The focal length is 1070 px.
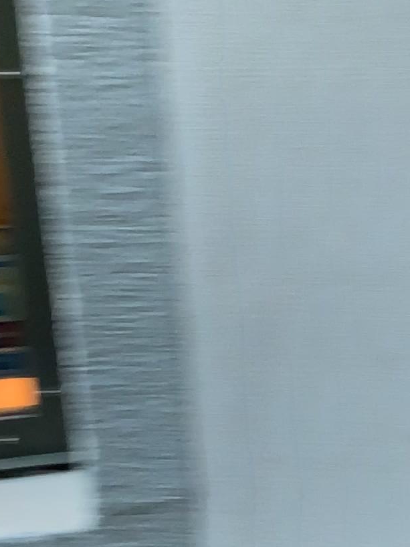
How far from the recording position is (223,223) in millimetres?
1394

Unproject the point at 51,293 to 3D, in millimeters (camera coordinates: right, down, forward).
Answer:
(-209, 28, 1468)

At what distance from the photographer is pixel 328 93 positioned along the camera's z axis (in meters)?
1.35

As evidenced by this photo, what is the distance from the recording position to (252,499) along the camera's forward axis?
152cm

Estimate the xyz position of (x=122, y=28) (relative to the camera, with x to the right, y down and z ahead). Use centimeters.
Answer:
(-10, -30, 130)

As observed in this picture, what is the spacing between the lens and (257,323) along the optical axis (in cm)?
144

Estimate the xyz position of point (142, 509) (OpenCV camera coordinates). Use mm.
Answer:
(-88, 332, 1516)

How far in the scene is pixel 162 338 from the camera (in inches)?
56.7

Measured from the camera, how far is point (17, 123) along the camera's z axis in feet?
4.91

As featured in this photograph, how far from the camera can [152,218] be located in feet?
4.55

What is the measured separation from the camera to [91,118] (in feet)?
4.38

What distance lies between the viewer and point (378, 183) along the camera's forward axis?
139cm
